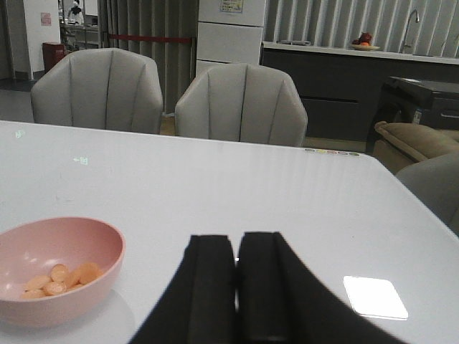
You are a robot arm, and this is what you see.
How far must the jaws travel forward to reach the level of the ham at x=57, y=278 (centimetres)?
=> around 20.3 cm
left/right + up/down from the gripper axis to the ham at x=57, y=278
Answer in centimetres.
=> left by 18.0 cm; down by 16.8 cm
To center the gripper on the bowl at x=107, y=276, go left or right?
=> left
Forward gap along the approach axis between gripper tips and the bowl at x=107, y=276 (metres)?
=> around 0.158 m
